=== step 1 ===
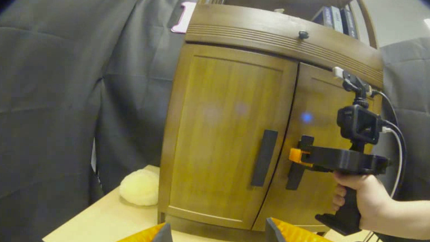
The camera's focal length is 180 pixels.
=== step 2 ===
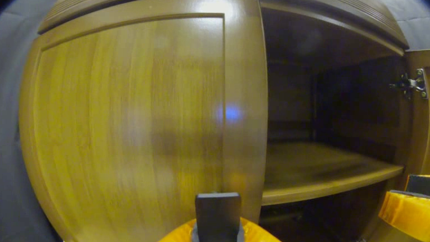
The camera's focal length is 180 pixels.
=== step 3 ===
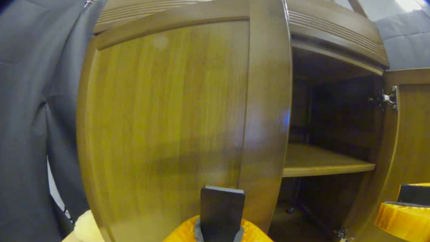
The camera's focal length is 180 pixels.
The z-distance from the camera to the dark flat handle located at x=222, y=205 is 0.111 metres.
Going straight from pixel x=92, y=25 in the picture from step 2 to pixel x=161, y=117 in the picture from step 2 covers 0.151 metres.
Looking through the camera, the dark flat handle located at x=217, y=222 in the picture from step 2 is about 0.104 metres away.
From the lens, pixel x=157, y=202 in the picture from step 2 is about 0.149 metres away.
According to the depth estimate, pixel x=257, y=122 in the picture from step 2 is 0.148 metres from the camera.
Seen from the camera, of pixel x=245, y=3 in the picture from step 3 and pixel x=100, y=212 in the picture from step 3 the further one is pixel x=100, y=212 in the picture from step 3.
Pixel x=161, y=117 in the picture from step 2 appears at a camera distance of 0.148 metres.
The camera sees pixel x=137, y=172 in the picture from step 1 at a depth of 0.628 metres.
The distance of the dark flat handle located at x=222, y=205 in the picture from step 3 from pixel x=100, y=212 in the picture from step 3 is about 0.231 metres.
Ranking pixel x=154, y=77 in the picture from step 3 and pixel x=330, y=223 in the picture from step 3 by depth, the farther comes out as pixel x=330, y=223 in the picture from step 3.
